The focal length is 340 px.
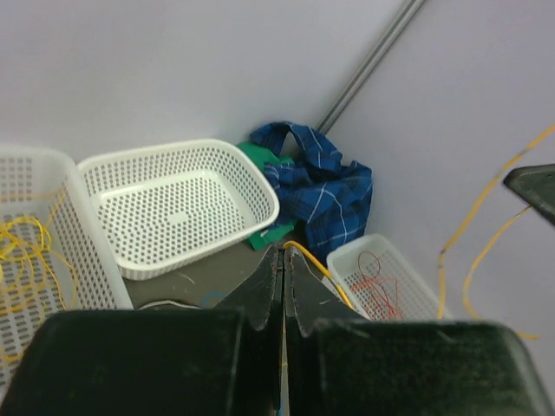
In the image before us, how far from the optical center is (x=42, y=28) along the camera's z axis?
40.6cm

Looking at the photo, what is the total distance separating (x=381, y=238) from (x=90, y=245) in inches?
25.74

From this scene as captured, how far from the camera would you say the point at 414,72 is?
0.770 meters

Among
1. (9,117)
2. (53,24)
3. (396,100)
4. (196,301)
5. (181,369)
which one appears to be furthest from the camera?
(396,100)

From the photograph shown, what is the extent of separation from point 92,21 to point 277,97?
400 millimetres

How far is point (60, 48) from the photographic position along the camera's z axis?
1.428ft

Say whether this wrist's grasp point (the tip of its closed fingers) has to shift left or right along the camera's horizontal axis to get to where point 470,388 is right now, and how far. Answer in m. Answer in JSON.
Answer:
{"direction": "right", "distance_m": 0.016}

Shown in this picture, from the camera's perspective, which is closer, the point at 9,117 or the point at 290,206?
the point at 9,117

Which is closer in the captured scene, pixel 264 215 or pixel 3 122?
pixel 3 122

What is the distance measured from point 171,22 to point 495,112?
62.6cm

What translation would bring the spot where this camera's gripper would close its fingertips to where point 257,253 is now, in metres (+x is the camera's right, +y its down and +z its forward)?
(-0.056, 0.080, 0.599)

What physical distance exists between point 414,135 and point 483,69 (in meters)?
0.186

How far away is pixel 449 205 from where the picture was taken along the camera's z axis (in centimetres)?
76.5

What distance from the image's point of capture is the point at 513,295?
703 millimetres

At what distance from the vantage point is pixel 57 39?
0.424 m

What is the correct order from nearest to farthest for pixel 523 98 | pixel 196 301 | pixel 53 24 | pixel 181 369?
pixel 181 369 < pixel 53 24 < pixel 196 301 < pixel 523 98

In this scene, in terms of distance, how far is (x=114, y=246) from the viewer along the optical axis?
580 mm

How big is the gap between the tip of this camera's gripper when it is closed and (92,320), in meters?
0.117

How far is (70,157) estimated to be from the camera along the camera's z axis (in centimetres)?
56.8

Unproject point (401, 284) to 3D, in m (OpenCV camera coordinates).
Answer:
(0.300, 0.190, 0.843)

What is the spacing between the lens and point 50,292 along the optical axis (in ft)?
1.577

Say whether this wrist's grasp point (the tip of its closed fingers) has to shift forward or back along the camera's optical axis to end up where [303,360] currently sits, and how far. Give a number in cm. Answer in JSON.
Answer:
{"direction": "back", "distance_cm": 9.8}

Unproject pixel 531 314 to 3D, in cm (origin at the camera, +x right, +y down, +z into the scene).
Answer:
(51.1, 21.7, 68.7)

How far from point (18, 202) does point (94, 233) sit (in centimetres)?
17.6

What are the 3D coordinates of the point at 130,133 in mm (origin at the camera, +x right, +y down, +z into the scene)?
(-271, -135, 603)

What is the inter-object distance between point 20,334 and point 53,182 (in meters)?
0.227

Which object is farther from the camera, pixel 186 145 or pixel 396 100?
pixel 396 100
